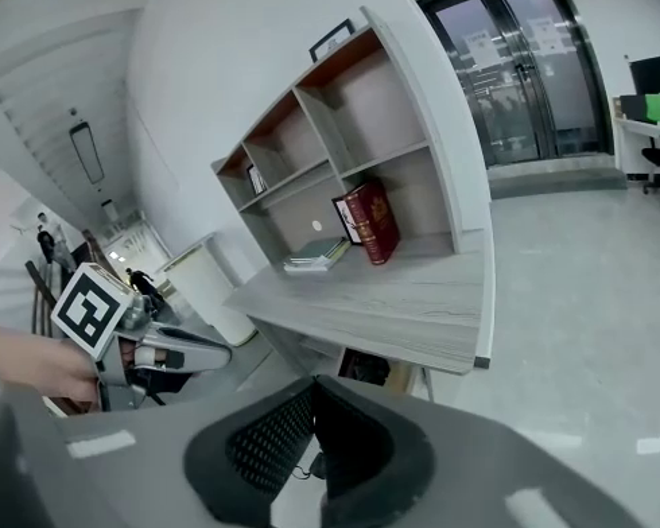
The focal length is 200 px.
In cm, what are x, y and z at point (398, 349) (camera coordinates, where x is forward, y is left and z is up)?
(33.9, -12.4, -15.2)

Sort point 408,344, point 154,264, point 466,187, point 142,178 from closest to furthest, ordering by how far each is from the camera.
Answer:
point 408,344 → point 466,187 → point 142,178 → point 154,264

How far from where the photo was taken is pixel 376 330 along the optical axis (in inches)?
15.81

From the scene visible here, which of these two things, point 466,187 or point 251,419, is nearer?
point 251,419

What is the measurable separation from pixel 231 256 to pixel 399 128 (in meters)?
1.650

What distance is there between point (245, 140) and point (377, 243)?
60.8 cm

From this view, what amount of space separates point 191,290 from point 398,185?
1.299m

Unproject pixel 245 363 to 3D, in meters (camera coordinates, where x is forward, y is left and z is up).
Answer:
(1.160, 0.542, -0.640)

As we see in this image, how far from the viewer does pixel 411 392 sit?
1.145ft

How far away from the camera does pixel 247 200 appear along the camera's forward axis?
0.984 metres

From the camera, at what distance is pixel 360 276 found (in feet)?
2.011

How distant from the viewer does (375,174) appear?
2.073ft

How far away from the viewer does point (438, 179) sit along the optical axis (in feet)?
1.752

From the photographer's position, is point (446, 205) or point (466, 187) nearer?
point (446, 205)

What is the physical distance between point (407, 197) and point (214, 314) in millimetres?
1332

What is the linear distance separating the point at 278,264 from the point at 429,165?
2.747 ft

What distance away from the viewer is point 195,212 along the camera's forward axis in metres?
1.598

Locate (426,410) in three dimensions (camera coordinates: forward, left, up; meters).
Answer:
(0.062, -0.037, -0.054)

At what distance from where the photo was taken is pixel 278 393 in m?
0.078

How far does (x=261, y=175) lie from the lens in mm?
725

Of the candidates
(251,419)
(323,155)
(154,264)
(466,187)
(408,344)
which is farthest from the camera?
(154,264)

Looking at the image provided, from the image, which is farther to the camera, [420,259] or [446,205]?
[420,259]

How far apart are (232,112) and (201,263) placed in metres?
0.895
